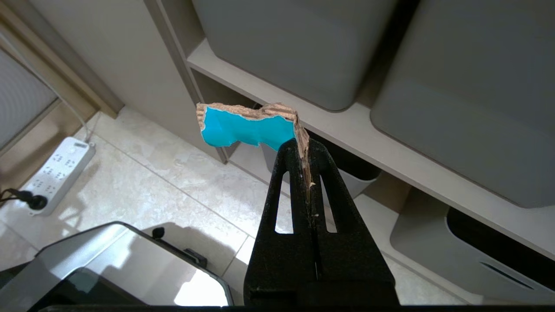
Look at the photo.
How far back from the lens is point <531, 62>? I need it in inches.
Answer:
7.5 inches
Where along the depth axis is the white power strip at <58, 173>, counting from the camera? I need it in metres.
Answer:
0.809 metres
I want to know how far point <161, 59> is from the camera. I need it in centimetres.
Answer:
43.7 centimetres
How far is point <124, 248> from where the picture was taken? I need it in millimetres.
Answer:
507 millimetres
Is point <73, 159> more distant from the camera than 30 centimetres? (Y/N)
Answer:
Y
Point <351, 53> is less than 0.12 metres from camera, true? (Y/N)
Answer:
N
